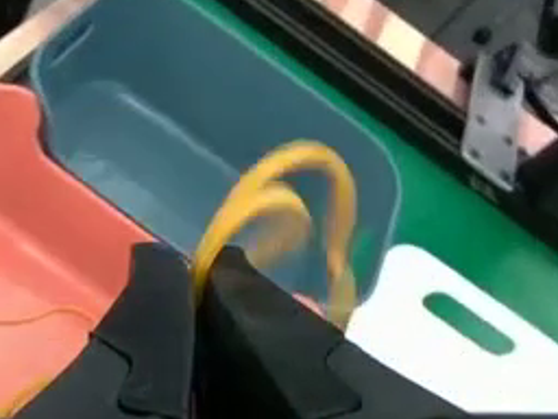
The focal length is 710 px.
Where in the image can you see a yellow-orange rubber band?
(277, 169)

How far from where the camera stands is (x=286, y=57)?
588mm

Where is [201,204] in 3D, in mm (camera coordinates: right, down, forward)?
(-50, -3, 441)

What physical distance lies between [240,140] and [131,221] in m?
0.14

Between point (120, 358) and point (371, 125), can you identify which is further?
point (371, 125)

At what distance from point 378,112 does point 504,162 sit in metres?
0.12

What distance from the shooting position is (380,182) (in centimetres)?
43.2

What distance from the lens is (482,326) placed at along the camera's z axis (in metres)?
0.42

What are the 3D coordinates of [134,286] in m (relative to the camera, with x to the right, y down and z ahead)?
(-0.018, 0.010, 0.086)

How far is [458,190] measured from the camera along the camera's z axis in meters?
0.62

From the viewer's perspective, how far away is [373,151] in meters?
0.44

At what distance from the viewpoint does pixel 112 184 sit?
16.03 inches

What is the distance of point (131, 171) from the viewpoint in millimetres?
423

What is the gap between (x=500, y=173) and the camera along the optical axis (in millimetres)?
630

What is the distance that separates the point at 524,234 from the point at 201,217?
31.7 cm

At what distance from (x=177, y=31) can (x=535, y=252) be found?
1.186 feet

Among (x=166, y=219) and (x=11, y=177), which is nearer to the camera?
(x=11, y=177)

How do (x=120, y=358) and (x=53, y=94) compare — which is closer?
(x=120, y=358)
